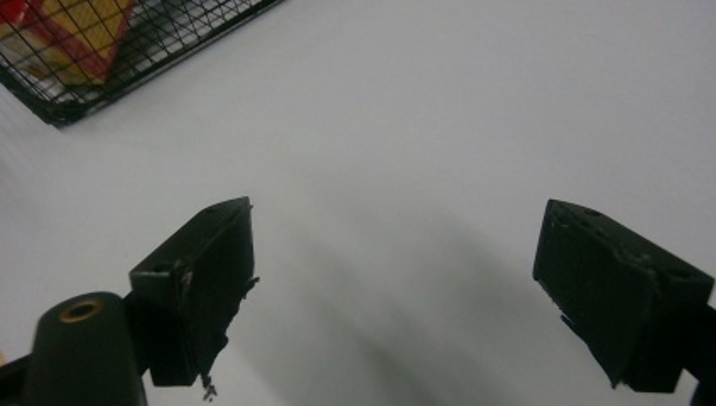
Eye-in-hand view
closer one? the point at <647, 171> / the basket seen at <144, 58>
the point at <647, 171>
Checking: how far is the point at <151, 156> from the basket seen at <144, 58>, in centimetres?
9.8 cm
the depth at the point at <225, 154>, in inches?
8.4 in
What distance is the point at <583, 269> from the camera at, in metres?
0.077 m
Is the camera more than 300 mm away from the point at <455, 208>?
no
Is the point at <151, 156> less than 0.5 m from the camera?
yes
